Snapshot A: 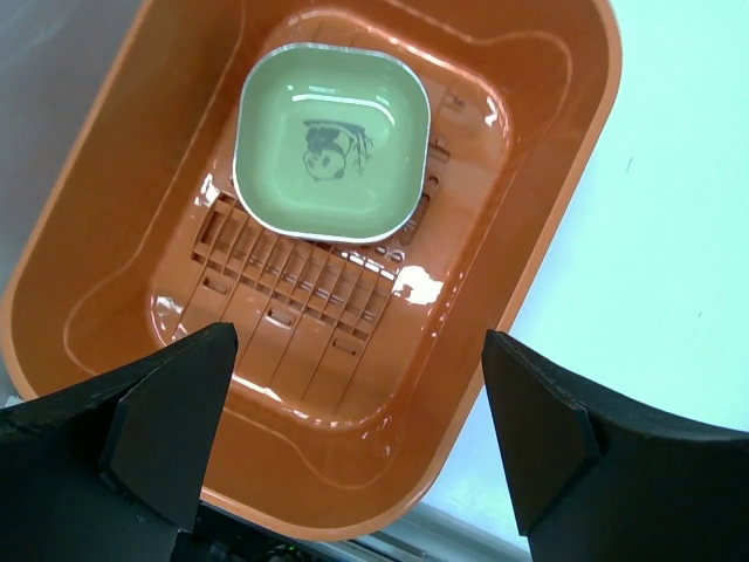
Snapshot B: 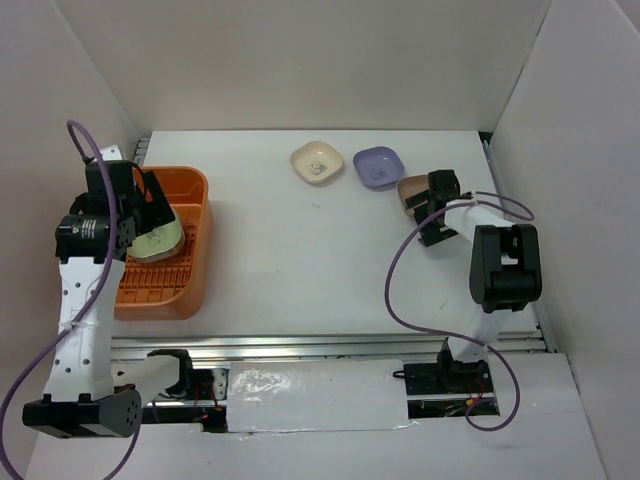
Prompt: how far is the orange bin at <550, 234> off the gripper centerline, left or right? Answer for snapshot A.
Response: 0.109 m to the right.

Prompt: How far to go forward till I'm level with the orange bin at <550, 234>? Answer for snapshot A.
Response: 0.114 m.

